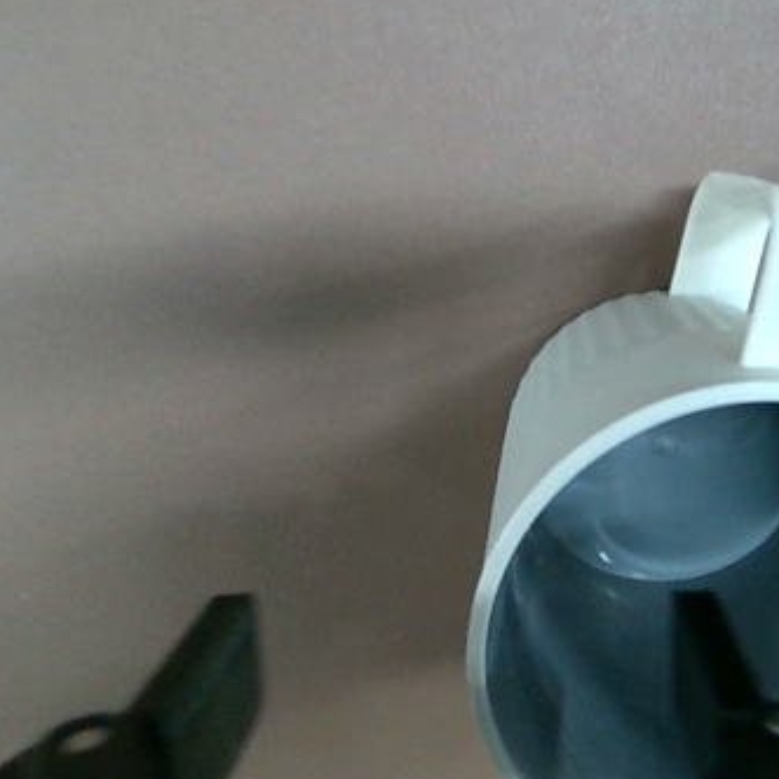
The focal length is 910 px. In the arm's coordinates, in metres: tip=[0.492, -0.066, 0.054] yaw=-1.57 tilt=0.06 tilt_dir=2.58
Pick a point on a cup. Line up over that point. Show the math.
Cup: pixel (700, 442)
Where the gripper would land: (467, 622)
Offset right in the picture ≈ 0.050 m
Offset up in the picture ≈ 0.016 m
Picture right, in the arm's axes = (cos(yaw), sin(yaw)) = (cos(-1.57), sin(-1.57)) = (0.001, -1.000)
Picture up, in the arm's axes = (-sin(yaw), cos(yaw)) = (1.000, 0.001)
Move = offset right · picture right + offset up · picture up = 0.050 · (0.001, -1.000) + 0.016 · (1.000, 0.001) = (0.016, -0.050) m
New position = tip + move = (0.492, -0.066) + (0.016, -0.050) = (0.508, -0.116) m
Distance to move = √(0.016² + (-0.050)²) = 0.052 m
Lined up already (within 0.02 m)? 0.052 ≥ 0.02, so no
